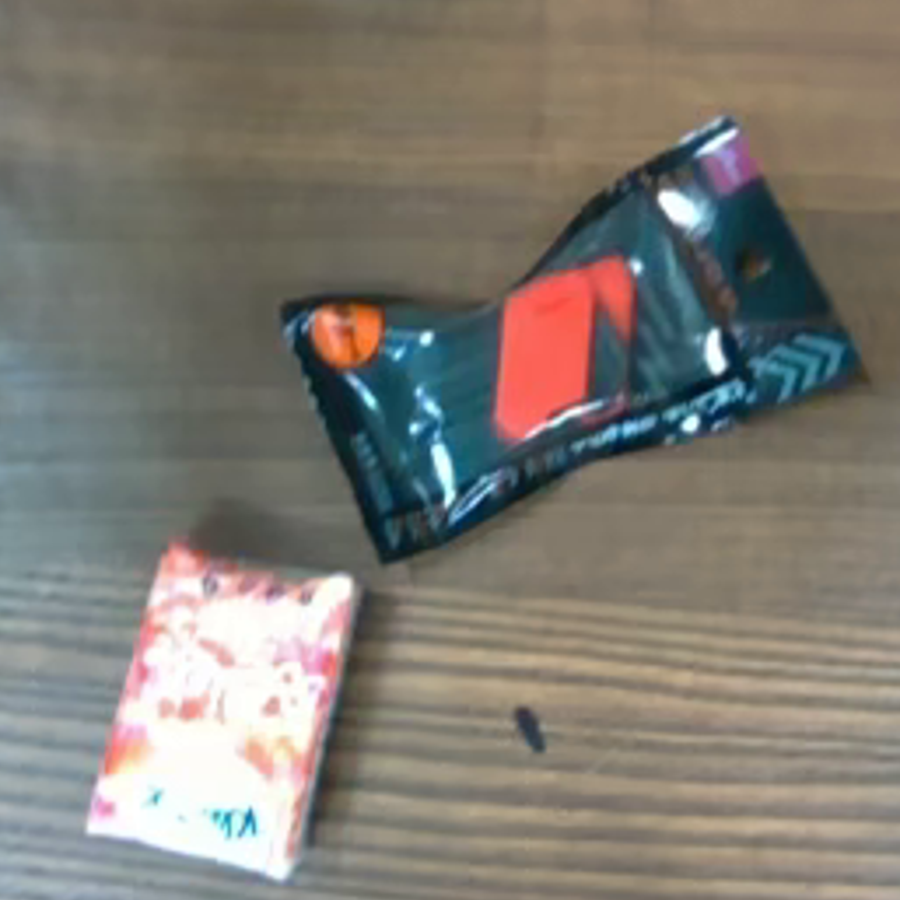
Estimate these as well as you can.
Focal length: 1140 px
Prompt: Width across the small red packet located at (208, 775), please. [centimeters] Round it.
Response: 5 cm.

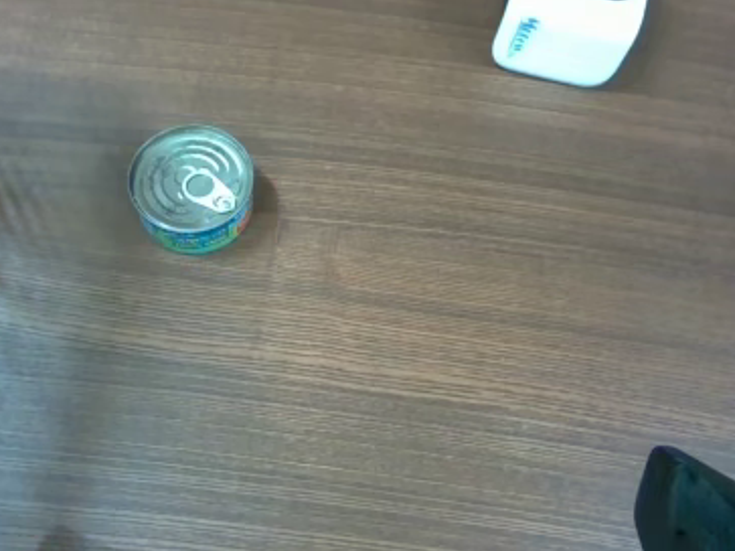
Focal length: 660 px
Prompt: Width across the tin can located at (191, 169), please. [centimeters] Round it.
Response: 7 cm.

